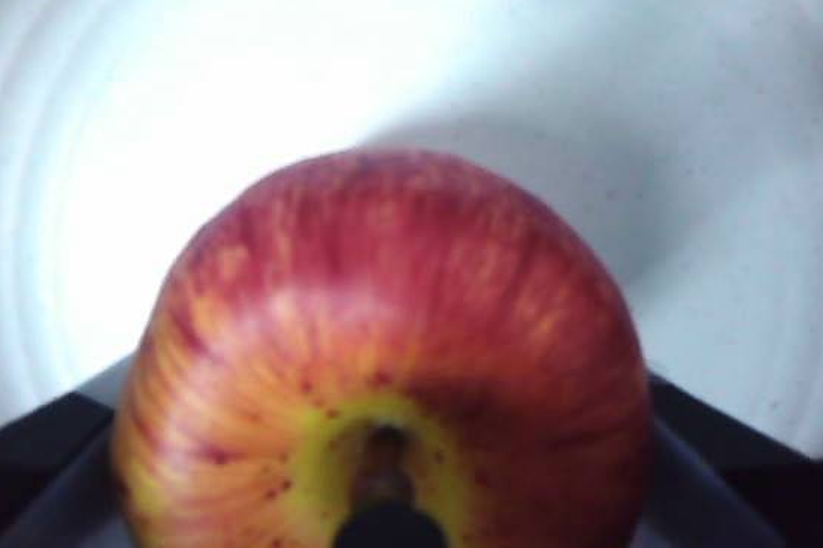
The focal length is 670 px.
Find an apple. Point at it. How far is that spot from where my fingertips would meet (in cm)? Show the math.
Where the fingertips would meet: pixel (378, 329), depth ~ 13.4 cm
Apple: pixel (389, 327), depth ~ 7.3 cm
Ahead = object depth - fingertip depth = 7.3 - 13.4 = -6.1 cm
Right of the fingertips ~ 0.1 cm
Down from the fingertips ~ -1.2 cm
Total distance = sqrt(ahead**2 + right**2 + down**2) = sqrt((-6.1)**2 + 0.1**2 + (-1.2)**2) = 6.2 cm
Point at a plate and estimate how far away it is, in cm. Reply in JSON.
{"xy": [139, 26], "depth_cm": 13.5}
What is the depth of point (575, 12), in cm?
13.1
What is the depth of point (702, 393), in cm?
9.9
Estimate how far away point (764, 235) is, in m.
0.130
